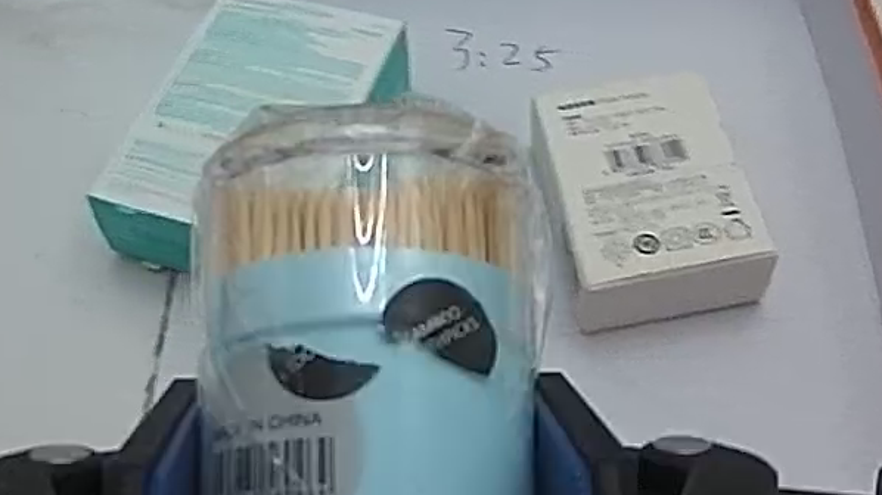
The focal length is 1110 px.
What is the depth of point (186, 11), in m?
0.433
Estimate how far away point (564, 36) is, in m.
0.395
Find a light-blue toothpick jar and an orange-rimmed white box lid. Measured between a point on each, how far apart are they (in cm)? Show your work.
Light-blue toothpick jar: at (363, 404), depth ≈ 11.2 cm
Orange-rimmed white box lid: at (860, 25), depth ≈ 33.2 cm
Difference in the image plane ≈ 17.5 cm
Depth difference = 33.2 − 11.2 = 22.0 cm
Straight-line distance = √(difference in the image plane² + depth difference²) = √(17.5² + 22.0²) = 28.1 cm
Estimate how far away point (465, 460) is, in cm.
11.2
